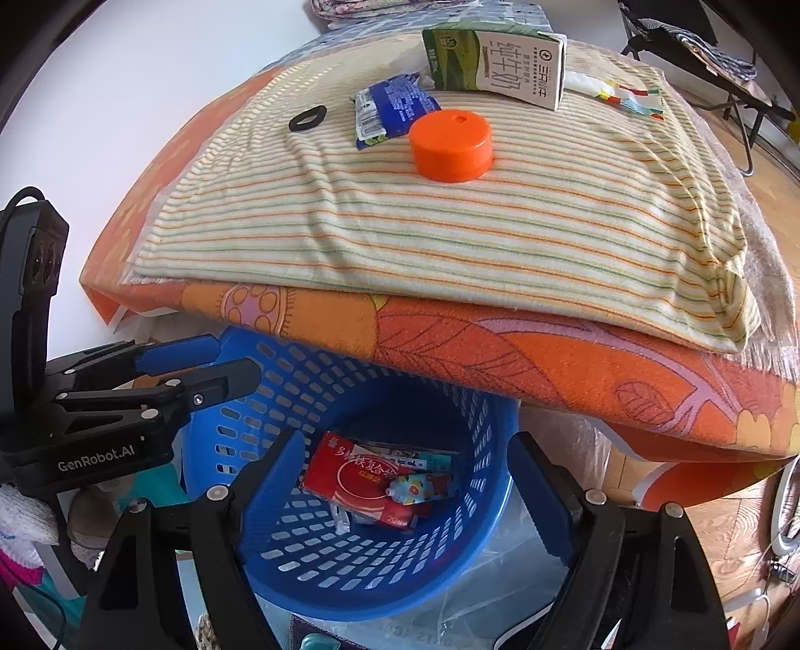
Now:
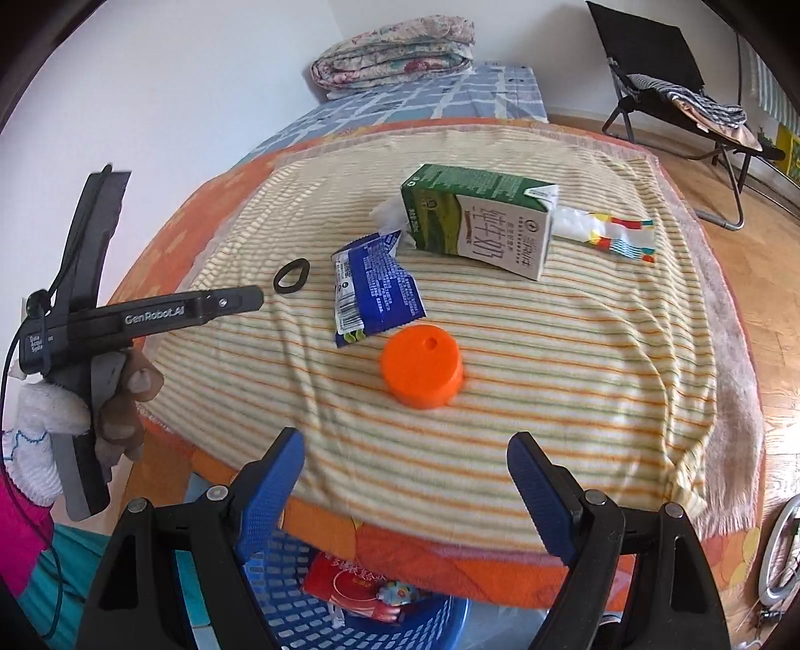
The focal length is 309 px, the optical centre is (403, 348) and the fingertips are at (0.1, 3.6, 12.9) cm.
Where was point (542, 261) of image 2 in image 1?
[557, 94]
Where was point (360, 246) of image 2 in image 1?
[380, 82]
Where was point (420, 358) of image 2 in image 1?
[450, 127]
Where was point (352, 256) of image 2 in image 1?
[373, 88]
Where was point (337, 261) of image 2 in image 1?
[357, 95]
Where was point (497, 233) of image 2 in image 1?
[514, 66]
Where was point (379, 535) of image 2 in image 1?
[408, 309]
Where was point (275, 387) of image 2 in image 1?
[288, 195]
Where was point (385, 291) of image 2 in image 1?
[407, 106]
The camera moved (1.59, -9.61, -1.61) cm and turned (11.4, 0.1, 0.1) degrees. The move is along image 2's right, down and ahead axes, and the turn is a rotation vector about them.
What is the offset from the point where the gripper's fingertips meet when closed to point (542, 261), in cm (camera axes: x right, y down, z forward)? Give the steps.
Match in image 1: (557, 94)
Lens distortion: too large to triangulate
Depth by eye: about 19.3 cm
Right of the camera: about 9.7 cm
Down from the camera: about -6.1 cm
From the fingertips = (right, down, depth) - fingertips = (9.7, -6.1, 19.3) - (0.1, 3.6, 12.9) = (9.6, -9.7, 6.4) cm
Between the fingers? no
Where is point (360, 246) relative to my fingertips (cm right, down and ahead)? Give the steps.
Match in image 1: (380, 82)
Lens distortion: too large to triangulate
Depth by eye: about 24.0 cm
Right of the camera: about -3.5 cm
Down from the camera: about -8.3 cm
From the fingertips = (right, down, depth) - fingertips = (-3.5, -8.3, 24.0) - (0.1, 3.6, 12.9) = (-3.6, -11.9, 11.1) cm
Between the fingers? no
